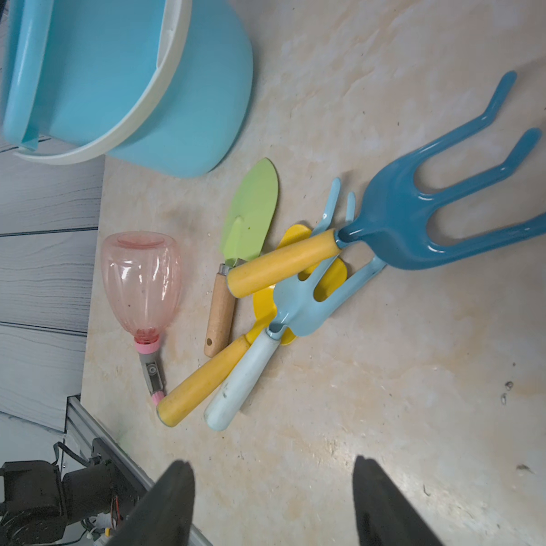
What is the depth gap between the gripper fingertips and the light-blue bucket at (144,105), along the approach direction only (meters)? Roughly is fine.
0.19
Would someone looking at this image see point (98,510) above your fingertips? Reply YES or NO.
NO
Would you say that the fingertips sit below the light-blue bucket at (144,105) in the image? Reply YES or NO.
YES
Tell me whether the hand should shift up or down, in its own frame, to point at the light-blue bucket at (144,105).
up
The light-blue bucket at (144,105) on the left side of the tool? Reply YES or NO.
YES
